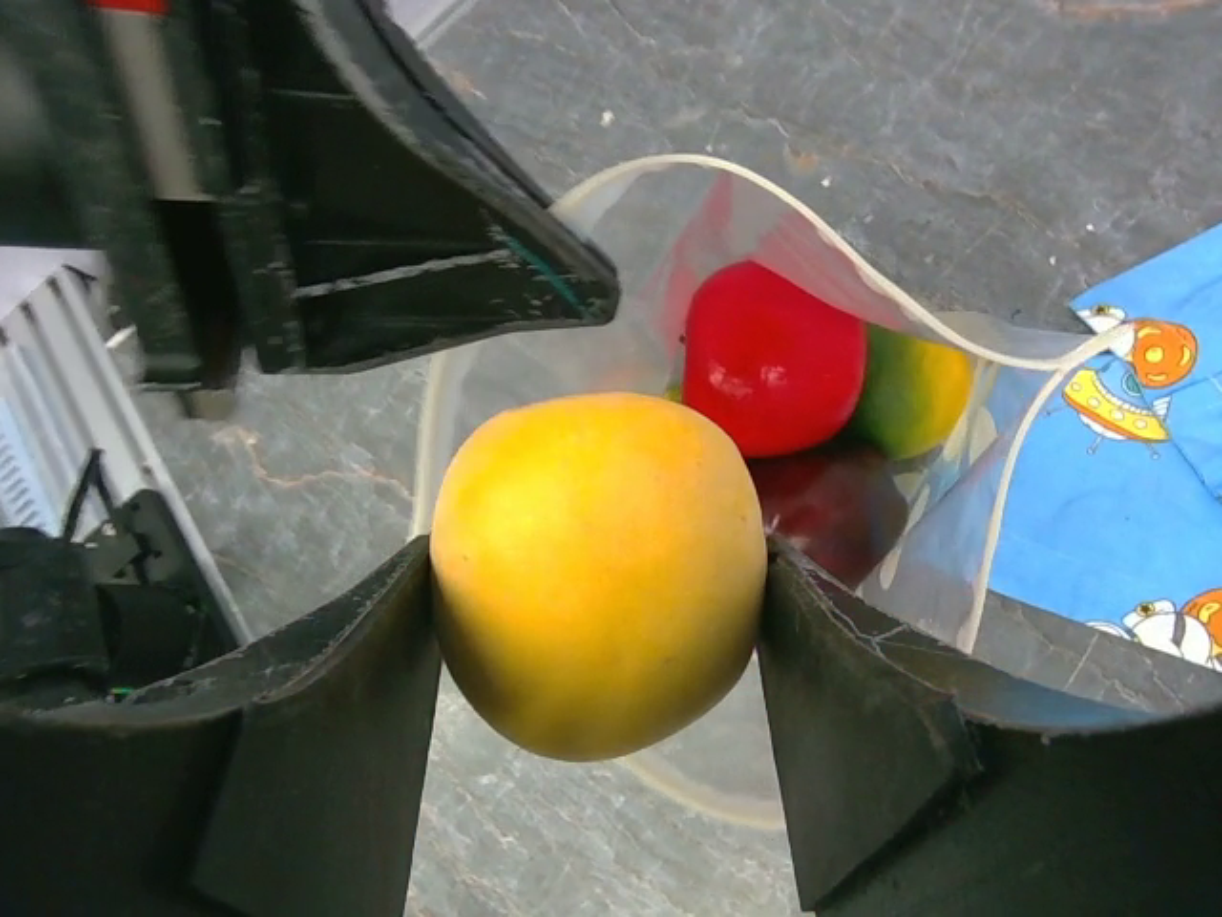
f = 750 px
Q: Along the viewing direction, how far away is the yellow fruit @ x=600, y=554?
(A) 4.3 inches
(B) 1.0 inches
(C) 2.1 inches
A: A
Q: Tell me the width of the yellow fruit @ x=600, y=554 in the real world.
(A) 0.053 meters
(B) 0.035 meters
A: A
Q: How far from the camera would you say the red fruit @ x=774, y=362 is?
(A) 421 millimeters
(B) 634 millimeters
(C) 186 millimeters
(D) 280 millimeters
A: D
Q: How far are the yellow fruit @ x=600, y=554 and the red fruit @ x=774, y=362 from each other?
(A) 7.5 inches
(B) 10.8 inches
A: A
